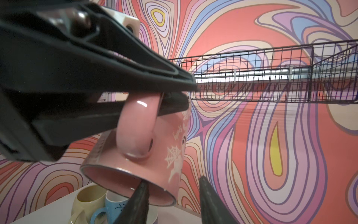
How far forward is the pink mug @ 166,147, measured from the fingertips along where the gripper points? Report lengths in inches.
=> Around 0.6in
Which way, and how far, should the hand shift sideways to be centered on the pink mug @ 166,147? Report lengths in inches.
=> Left 0.1in
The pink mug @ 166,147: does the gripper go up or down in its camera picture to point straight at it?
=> Up
